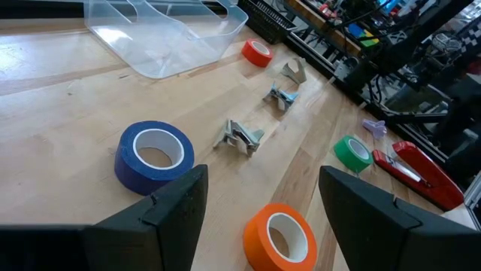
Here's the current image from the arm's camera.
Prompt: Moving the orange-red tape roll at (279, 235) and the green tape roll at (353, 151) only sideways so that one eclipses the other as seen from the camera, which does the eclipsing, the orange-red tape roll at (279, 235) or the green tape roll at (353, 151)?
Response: The orange-red tape roll

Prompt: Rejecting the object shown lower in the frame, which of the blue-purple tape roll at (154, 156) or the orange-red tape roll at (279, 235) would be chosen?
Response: The blue-purple tape roll

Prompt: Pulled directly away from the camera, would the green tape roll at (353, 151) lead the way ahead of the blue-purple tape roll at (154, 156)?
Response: Yes

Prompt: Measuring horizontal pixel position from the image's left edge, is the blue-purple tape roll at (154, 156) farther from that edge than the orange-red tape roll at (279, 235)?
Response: No

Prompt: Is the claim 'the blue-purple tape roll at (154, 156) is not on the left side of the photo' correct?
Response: No

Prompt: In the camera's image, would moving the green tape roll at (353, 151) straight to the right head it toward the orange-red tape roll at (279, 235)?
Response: No

